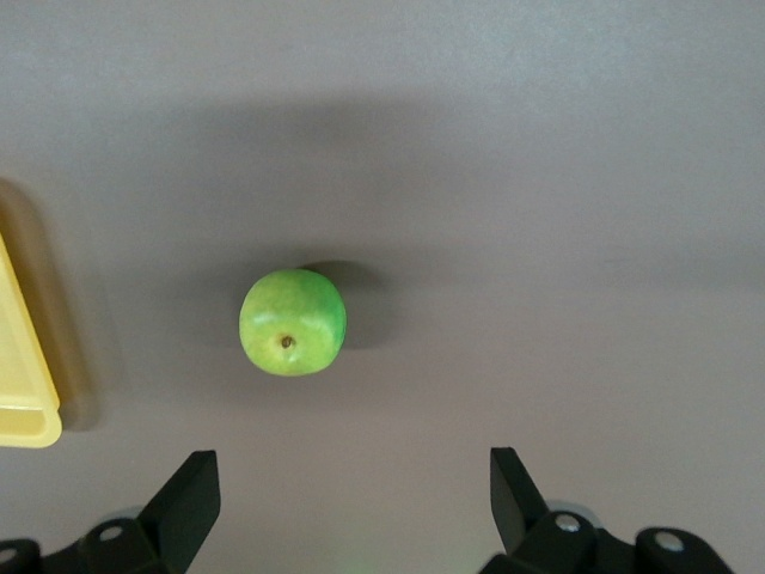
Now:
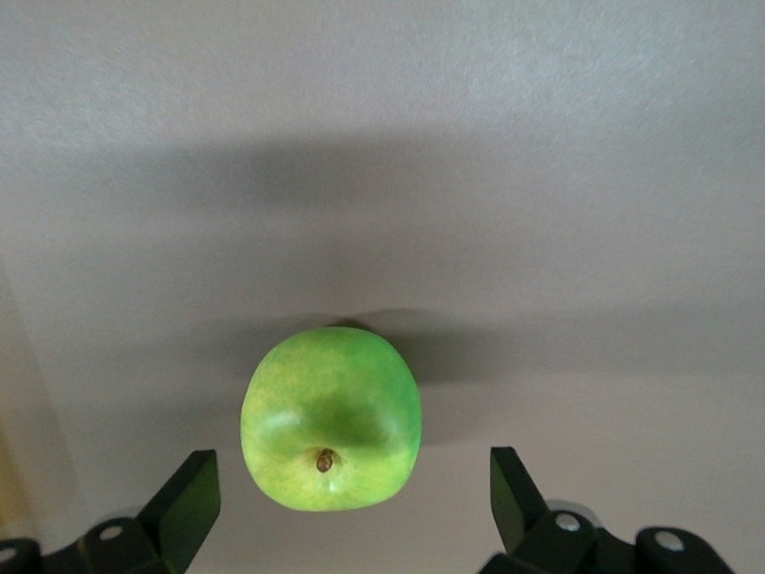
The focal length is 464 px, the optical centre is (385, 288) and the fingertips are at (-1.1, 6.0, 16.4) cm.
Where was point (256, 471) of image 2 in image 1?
[247, 347]
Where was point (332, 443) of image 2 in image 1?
[290, 330]
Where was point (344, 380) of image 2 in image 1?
[298, 297]
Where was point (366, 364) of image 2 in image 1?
[311, 289]
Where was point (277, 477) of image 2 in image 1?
[259, 350]
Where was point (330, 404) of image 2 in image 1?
[290, 309]
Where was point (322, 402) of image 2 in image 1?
[285, 308]
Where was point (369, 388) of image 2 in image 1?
[312, 302]
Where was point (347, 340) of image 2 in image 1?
[302, 275]
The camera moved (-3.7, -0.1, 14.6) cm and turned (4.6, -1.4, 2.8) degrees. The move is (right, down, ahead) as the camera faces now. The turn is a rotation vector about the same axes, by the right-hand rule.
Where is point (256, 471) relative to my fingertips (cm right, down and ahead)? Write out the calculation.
Same point in image 1: (247, 347)
Lens distortion: small
Without the rotation = (247, 347) rotated by (-4.6, 1.4, -2.8) degrees = (261, 391)
Disparity in y = 391 - 471 = -80 px
Pixels from centre = 391 - 288 = 103 px
Depth = (focal length * move down - pixels from centre * move ahead) / disparity = (464 * (-0.1) - 103 * 14.6) / (-80) = (-46.4 - 1503.8) / (-80) = -1550.2 / (-80) = 19.4 cm
Right of the camera = (x - centre x) * depth / focal length = (256 - 385) * 19.4 / 464 = -5.4 cm
Down from the camera = (y - centre y) * depth / focal length = (471 - 288) * 19.4 / 464 = 7.7 cm
From the fingertips = (right, down, depth) - fingertips = (-5.4, 7.7, 19.4) - (-1.1, 6.0, 16.4) = (-4.3, 1.7, 3.0) cm
Between the fingers? no
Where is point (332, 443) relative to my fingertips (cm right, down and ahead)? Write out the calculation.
Same point in image 1: (290, 330)
Lens distortion: small
Without the rotation = (290, 330) rotated by (-4.6, 1.4, -2.8) degrees = (304, 372)
Disparity in y = 372 - 443 = -71 px
Pixels from centre = 372 - 288 = 84 px
Depth = (focal length * move down - pixels from centre * move ahead) / disparity = (464 * (-0.1) - 84 * 14.6) / (-71) = (-46.4 - 1226.4) / (-71) = -1272.8 / (-71) = 17.9 cm
Right of the camera = (x - centre x) * depth / focal length = (332 - 385) * 17.9 / 464 = -2.0 cm
Down from the camera = (y - centre y) * depth / focal length = (443 - 288) * 17.9 / 464 = 6.0 cm
From the fingertips = (right, down, depth) - fingertips = (-2.0, 6.0, 17.9) - (-1.1, 6.0, 16.4) = (-0.9, 0.0, 1.5) cm
Between the fingers? no
